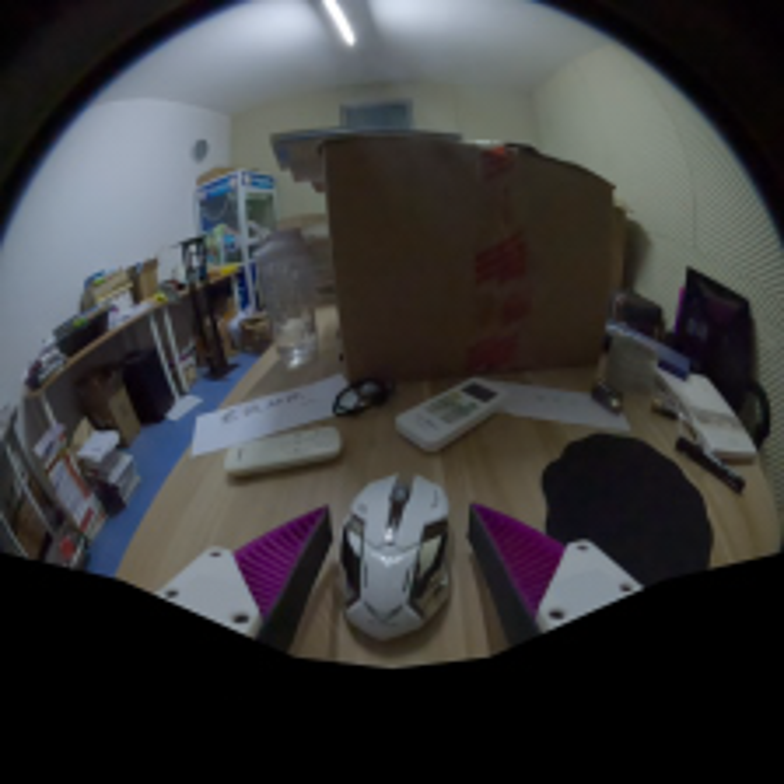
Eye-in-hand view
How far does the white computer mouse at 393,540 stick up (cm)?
4.2 centimetres.

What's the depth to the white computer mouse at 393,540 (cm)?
15.9 centimetres.

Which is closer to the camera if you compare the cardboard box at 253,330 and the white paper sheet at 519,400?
The white paper sheet.

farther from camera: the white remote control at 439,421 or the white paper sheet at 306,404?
The white paper sheet.

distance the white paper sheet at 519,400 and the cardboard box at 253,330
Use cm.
242.9 centimetres.

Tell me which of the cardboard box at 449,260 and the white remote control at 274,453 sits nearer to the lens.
The white remote control.

